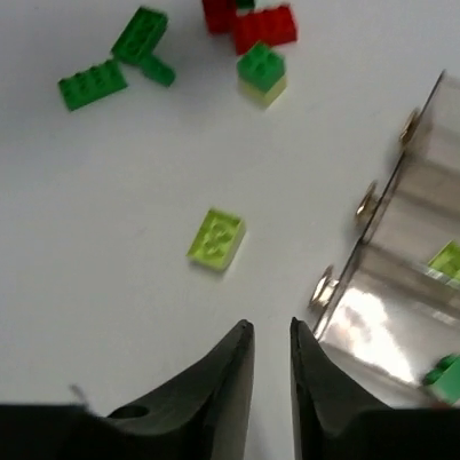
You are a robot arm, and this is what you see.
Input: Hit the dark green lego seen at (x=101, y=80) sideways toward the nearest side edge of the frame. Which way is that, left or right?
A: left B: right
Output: A
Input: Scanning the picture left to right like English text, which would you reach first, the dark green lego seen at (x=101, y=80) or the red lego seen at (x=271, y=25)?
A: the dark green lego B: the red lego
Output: A
